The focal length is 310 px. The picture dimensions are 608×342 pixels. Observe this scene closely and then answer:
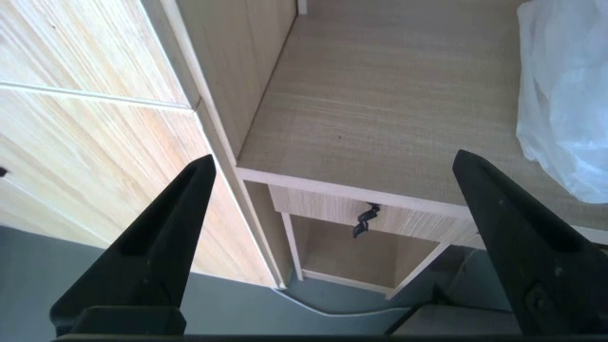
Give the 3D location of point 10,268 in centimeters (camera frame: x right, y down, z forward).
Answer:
(-101.5, 31.6, 106.1)

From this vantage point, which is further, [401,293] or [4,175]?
[401,293]

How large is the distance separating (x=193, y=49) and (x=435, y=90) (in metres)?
0.34

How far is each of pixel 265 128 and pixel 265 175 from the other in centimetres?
6.8

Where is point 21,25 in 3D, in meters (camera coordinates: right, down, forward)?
(-0.214, -0.116, 0.232)

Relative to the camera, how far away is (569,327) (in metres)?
0.07

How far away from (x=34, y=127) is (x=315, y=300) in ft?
2.76

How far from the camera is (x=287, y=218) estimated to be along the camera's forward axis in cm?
57.1

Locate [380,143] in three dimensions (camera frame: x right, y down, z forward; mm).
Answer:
(99, -42, 393)

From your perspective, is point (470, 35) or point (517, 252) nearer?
point (517, 252)

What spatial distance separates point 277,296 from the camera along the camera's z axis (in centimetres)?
98.4

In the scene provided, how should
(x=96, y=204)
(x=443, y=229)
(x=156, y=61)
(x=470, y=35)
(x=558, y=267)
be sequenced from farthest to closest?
1. (x=96, y=204)
2. (x=470, y=35)
3. (x=443, y=229)
4. (x=156, y=61)
5. (x=558, y=267)

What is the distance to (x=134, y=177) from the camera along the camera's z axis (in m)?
0.42

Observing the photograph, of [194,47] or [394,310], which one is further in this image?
[394,310]

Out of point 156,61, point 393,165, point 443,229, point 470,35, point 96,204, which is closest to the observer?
point 156,61

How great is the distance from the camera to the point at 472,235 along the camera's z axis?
17.17 inches

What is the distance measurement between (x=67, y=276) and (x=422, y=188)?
1.21m

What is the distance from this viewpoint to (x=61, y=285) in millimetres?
1029

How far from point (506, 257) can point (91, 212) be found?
715mm

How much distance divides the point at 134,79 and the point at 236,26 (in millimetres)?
117

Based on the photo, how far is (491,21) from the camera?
52.8 cm

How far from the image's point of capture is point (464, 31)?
513 millimetres

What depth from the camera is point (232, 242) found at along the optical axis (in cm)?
60.4
